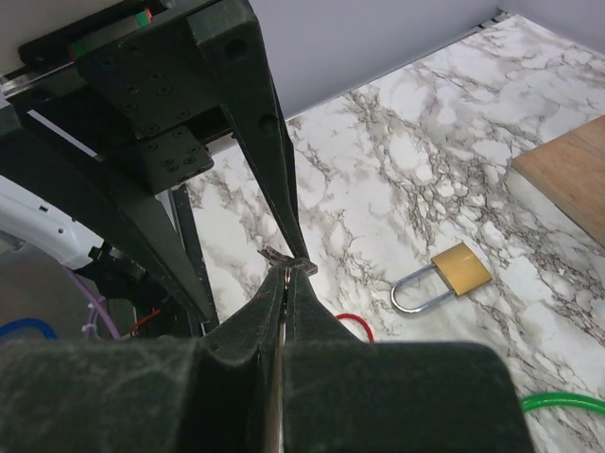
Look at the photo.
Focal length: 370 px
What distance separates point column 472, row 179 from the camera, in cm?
51.9 cm
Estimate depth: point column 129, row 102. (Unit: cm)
13.5 cm
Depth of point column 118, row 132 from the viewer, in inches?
5.9 in
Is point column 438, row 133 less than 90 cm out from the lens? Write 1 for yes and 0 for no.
1
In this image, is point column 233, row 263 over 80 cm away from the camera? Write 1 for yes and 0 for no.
0
